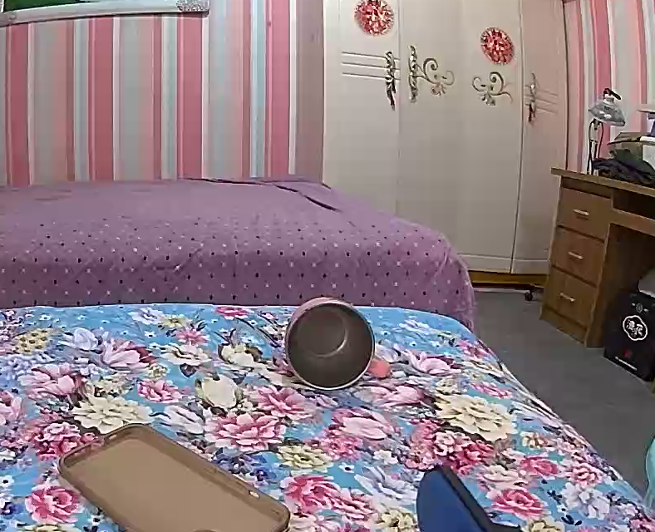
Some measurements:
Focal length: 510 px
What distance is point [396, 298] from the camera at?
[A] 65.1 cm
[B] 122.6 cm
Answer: B
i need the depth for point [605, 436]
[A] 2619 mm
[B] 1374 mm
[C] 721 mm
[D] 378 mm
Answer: B
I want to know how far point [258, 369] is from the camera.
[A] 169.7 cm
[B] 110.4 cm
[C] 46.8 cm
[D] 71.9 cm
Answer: C
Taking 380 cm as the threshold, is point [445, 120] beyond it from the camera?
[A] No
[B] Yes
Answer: A
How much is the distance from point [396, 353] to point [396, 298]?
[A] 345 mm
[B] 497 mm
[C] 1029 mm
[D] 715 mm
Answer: D
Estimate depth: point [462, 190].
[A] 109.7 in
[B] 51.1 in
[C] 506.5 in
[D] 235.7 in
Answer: A
